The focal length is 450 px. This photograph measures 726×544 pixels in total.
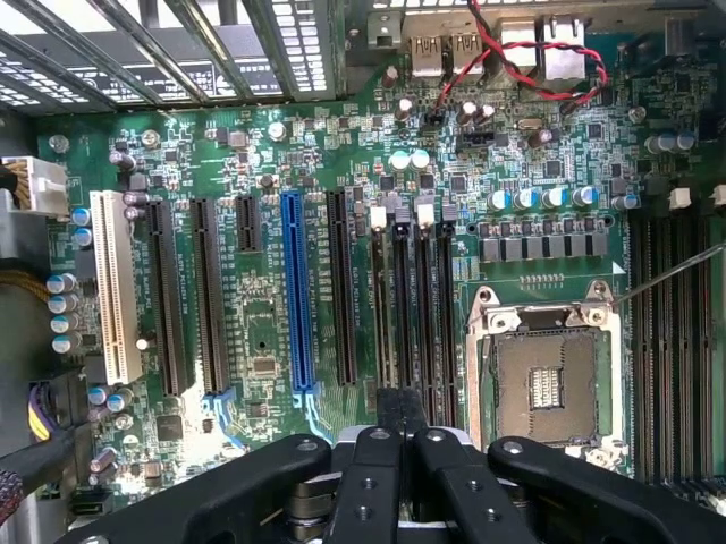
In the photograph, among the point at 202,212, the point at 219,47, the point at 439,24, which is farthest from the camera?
the point at 202,212

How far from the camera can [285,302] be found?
0.21 metres

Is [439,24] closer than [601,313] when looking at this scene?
Yes

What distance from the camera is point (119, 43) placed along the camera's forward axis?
206 millimetres

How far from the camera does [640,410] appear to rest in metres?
0.22

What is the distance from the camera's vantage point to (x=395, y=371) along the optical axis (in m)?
0.21

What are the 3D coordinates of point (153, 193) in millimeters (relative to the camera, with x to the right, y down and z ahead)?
(-98, -40, 209)

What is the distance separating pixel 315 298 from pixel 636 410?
0.17 metres

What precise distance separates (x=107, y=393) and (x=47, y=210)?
87 millimetres

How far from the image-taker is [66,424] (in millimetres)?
196

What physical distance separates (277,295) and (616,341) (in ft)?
0.55

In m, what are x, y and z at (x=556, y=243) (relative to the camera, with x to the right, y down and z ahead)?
(0.092, -0.016, 0.209)

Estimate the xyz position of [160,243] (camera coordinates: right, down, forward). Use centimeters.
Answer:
(-9.1, -1.5, 20.1)

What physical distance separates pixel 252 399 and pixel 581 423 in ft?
0.53

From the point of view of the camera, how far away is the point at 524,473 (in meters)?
0.10

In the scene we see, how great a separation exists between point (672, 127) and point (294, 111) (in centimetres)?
18.3

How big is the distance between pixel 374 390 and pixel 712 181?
19.3 centimetres

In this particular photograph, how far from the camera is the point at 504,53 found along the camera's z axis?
0.18 m

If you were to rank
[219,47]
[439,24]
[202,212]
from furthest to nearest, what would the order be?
1. [202,212]
2. [439,24]
3. [219,47]

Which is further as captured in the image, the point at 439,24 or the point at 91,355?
the point at 91,355

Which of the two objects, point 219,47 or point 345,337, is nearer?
point 219,47

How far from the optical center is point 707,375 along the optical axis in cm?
22.0

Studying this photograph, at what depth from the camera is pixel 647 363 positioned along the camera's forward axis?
21.8cm
